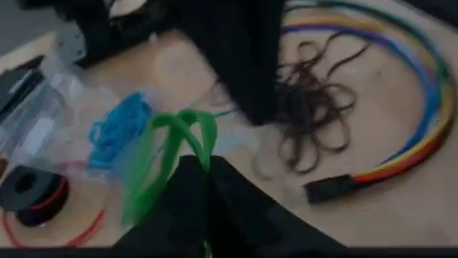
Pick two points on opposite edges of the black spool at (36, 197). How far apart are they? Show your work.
Real size ≈ 6.9 cm
Edge pixels: (4, 181), (60, 209)
Size in pixels = √((60 - 4)² + (209 - 181)²) = 63 px
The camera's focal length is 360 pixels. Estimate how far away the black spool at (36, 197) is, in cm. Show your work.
Depth = focal length × real size / size in pixels = 360 × 6.9 / 63 = 39.4 cm
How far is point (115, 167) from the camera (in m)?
0.367
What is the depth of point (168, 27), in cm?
56.0
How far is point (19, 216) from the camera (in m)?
0.379
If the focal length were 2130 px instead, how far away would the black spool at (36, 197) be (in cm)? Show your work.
Depth = focal length × real size / size in pixels = 2130 × 6.9 / 63 = 233.3 cm
